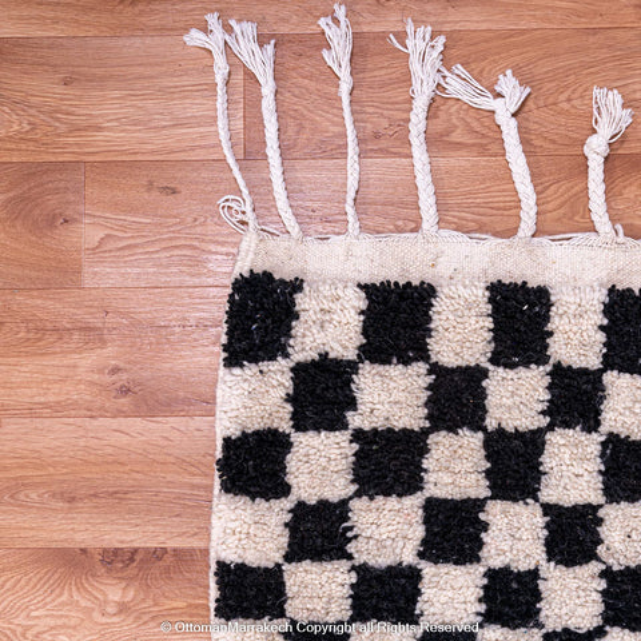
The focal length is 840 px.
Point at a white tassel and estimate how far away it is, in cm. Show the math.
Pixel: (345, 92)
Opposite edges: (337, 4), (355, 234)
Size in pixels = sqrt((355 - 337)^2 + (234 - 4)^2) = 231 px
Actual size ≈ 16.5 cm
Depth = focal length * actual size / size in pixels = 840 * 16.5 / 231 = 60.0 cm
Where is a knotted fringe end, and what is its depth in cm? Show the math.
Pixel: (223, 112)
Opposite edges: (204, 16), (245, 230)
Size in pixels = sqrt((245 - 204)^2 + (230 - 16)^2) = 218 px
Actual size ≈ 15.7 cm
Depth = focal length * actual size / size in pixels = 840 * 15.7 / 218 = 60.5 cm
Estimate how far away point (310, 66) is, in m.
0.62
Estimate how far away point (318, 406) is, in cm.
59.0
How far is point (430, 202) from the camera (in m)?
0.60
